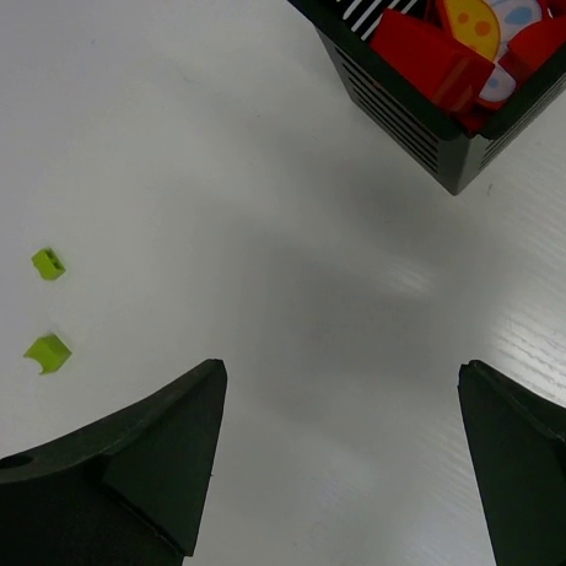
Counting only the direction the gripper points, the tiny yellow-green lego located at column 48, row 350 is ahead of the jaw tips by 0.08 meters.
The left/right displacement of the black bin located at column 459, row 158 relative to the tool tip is 0.04 meters to the right.
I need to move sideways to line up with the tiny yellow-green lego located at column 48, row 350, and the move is 0.17 meters to the left.
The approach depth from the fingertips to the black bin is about 0.06 meters.
